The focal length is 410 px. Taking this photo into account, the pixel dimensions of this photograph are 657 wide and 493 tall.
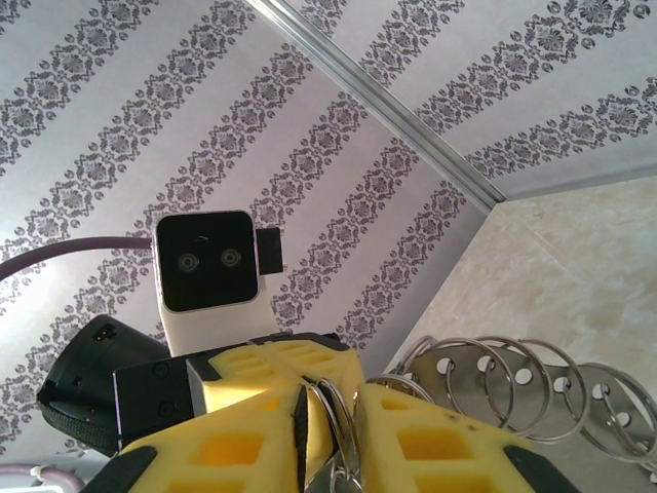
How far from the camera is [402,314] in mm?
794

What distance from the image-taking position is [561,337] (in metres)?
0.447

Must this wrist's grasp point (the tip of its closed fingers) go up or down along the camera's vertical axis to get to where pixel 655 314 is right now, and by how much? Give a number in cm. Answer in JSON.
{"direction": "down", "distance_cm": 2.4}

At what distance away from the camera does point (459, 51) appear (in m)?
0.569

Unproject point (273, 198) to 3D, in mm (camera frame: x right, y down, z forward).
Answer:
(-101, -96, 744)

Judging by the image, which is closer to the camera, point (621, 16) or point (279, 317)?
point (621, 16)

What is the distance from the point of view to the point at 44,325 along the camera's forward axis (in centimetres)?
65.9

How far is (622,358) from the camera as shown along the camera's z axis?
0.371m

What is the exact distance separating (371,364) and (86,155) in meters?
0.627

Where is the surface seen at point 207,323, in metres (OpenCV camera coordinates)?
(-0.053, 0.032, 0.178)

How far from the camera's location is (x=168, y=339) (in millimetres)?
177

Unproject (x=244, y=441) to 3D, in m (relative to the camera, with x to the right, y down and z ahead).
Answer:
(-0.015, 0.033, 0.070)

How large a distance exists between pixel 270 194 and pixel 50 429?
1.770ft

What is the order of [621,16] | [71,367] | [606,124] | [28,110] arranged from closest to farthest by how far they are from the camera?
[71,367] → [621,16] → [606,124] → [28,110]

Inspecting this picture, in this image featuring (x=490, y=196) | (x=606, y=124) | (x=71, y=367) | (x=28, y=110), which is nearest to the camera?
(x=71, y=367)

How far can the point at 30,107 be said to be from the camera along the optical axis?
2.134 ft

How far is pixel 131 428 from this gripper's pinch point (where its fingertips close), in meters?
0.096

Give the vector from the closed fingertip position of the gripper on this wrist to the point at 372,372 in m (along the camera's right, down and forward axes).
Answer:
(0.083, 0.199, 0.687)

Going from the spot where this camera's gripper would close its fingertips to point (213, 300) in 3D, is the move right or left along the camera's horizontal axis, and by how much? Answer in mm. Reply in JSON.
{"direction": "left", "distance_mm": 52}

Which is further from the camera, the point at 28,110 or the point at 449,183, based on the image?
the point at 449,183

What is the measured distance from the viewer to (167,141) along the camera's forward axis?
70.1 cm

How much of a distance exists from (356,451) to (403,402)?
29mm

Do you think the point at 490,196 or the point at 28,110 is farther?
the point at 490,196

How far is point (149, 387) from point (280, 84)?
27.23 inches

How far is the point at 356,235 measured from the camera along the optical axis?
0.780 metres

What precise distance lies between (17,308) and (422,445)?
30.75 inches

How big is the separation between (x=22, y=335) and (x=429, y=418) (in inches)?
30.88
